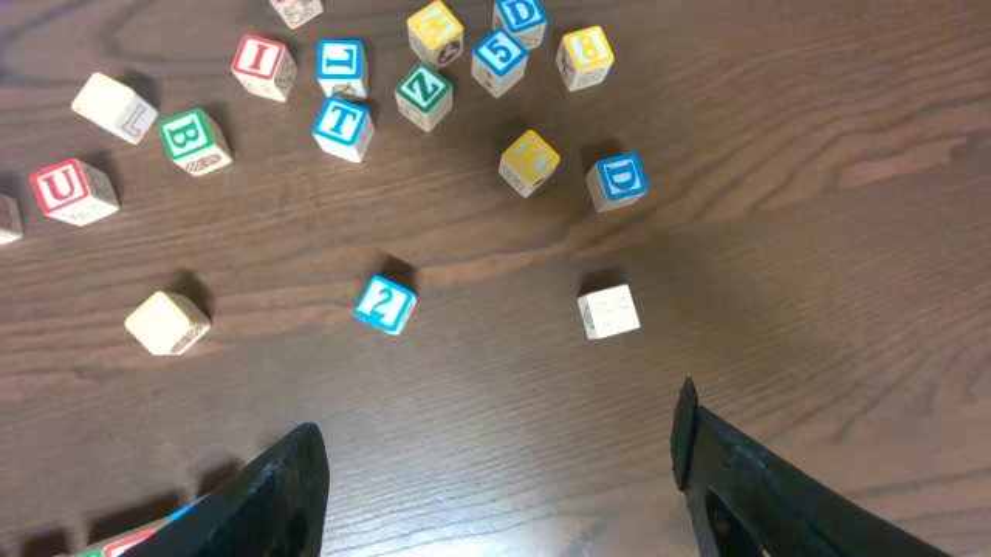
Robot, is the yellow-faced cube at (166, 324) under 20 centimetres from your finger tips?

no

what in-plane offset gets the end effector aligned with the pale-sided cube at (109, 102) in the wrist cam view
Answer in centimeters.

left by 25.6, up by 3.9

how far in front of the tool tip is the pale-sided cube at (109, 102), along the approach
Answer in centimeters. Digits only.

27.6

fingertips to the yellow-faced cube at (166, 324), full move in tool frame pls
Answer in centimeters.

left by 20.5, down by 8.7, forward by 20.0

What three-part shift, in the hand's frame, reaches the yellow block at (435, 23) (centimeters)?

left by 4.1, up by 8.7, forward by 32.7

